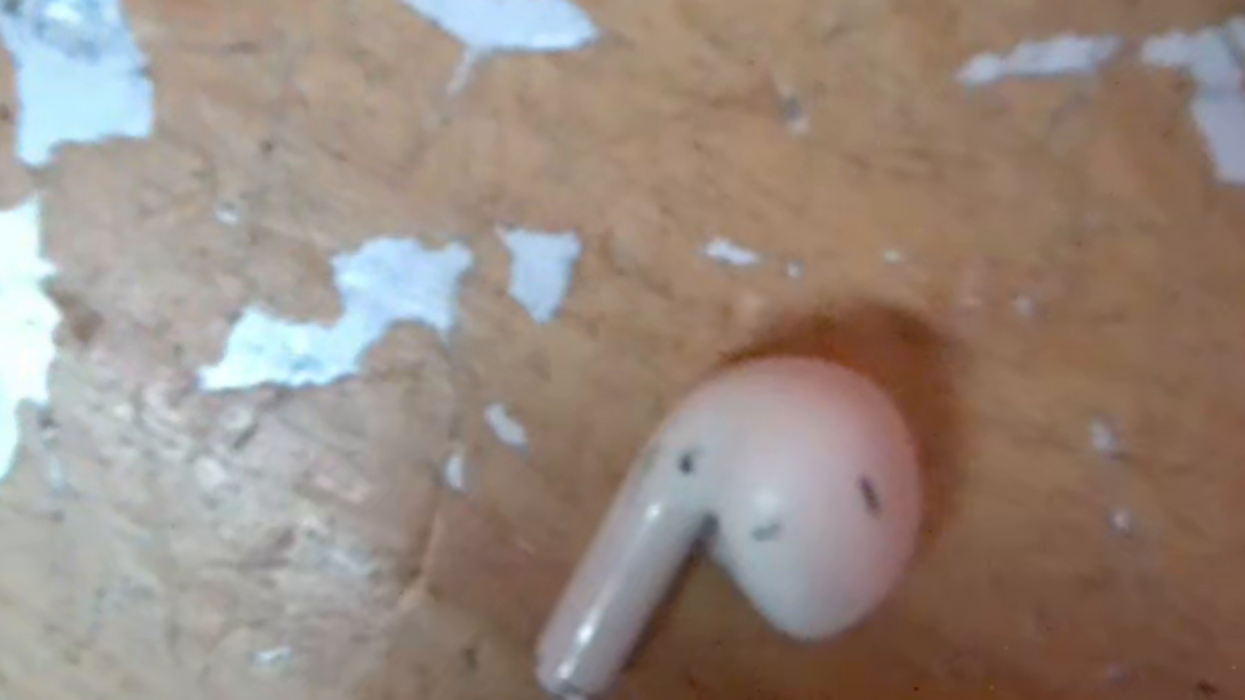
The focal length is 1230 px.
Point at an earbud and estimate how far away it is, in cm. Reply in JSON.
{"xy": [782, 458], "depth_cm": 8.3}
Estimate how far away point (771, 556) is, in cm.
8.4
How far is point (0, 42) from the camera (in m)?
0.093
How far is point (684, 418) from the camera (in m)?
0.089
